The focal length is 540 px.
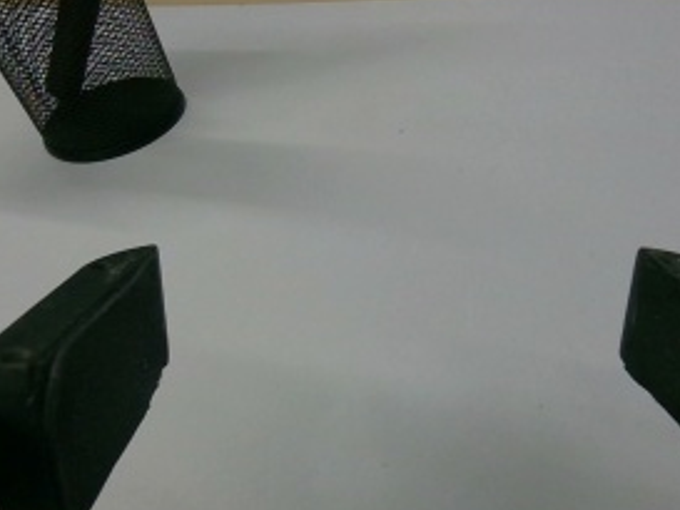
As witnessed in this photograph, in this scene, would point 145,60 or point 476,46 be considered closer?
point 145,60

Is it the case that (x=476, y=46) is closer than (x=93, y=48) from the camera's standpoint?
No

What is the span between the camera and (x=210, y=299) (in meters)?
0.21

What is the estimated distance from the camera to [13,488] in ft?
0.20

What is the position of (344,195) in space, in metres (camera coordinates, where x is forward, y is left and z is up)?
(0.240, -0.002, 0.027)

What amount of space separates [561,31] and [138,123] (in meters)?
0.25

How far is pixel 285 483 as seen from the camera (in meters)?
0.15

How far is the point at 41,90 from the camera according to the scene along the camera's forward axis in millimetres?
262

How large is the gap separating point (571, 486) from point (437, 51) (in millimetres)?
256

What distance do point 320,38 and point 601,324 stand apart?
265 millimetres

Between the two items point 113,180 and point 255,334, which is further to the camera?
point 113,180

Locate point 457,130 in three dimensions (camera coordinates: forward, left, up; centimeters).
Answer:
(26.1, -5.7, 6.1)

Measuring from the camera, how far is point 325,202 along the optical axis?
0.24m

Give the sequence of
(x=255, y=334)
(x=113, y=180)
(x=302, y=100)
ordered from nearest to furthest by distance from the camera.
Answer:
(x=255, y=334)
(x=113, y=180)
(x=302, y=100)

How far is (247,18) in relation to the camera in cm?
40.0

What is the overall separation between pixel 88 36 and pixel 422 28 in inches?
7.84

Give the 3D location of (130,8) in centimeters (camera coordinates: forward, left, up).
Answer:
(26.4, 10.3, 12.2)

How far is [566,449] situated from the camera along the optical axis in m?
0.15

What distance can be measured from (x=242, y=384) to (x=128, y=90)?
17.7 centimetres

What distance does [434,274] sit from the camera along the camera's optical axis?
200 mm

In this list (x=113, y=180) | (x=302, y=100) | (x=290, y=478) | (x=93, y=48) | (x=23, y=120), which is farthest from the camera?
(x=23, y=120)

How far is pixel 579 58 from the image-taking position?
0.956 feet

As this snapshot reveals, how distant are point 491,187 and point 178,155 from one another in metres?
0.16
